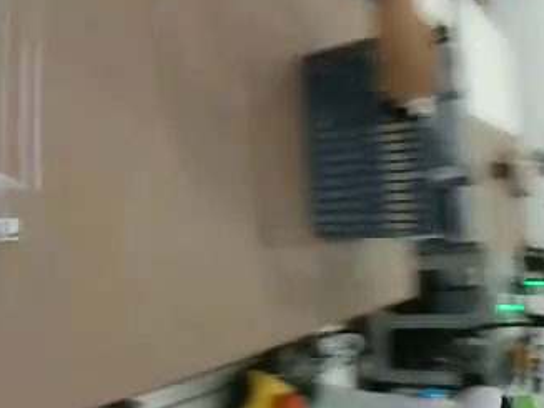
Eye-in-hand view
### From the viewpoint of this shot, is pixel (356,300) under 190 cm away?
Yes

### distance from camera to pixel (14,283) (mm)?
463 mm

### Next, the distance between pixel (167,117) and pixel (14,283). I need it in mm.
258 mm

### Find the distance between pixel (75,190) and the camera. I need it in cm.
52.7 cm

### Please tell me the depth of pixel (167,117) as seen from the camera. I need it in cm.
64.2 cm

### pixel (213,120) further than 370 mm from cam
Yes

